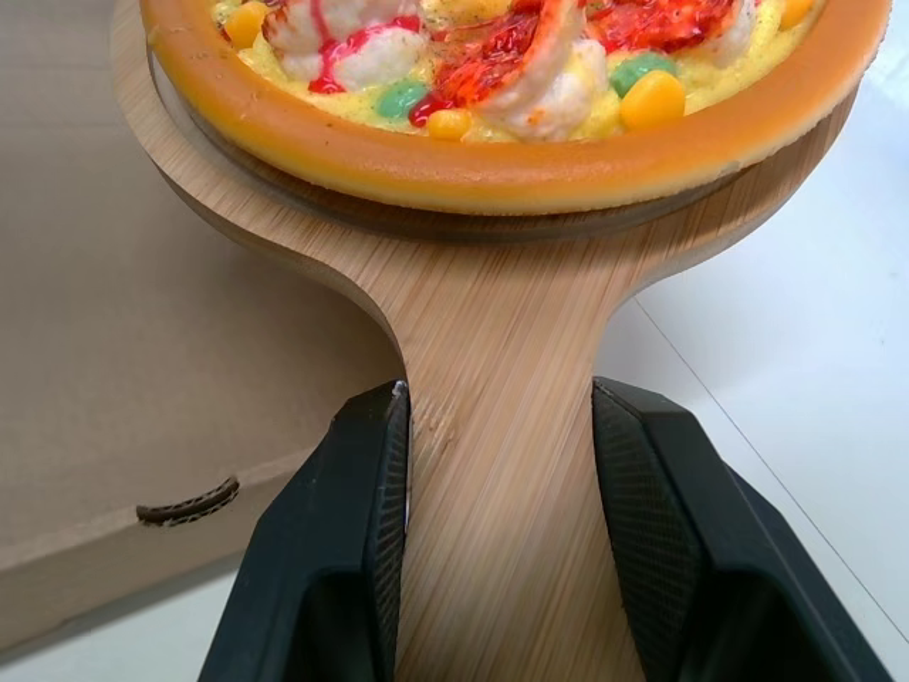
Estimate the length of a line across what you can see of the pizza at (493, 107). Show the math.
True span ≈ 12.7 cm
Endpoints: (193, 107), (833, 107)
Span in the image = 833 - 193 = 640 px
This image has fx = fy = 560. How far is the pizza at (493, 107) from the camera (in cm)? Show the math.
Distance = focal length × true span / span in the image = 560 × 12.7 / 640 = 11.1 cm
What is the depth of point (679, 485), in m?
0.06
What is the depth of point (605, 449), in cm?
8.6
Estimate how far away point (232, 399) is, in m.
0.17
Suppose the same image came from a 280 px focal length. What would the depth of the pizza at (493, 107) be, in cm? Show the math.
Distance = focal length × true span / span in the image = 280 × 12.7 / 640 = 5.6 cm
